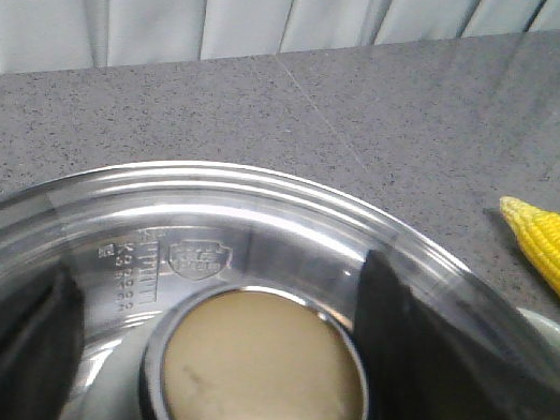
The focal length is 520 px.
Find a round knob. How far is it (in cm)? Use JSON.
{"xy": [255, 385], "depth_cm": 9.4}
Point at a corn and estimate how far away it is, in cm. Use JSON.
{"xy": [546, 235], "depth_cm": 37.8}
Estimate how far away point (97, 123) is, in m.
0.441
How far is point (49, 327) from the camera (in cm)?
9.3
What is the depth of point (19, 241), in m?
0.183
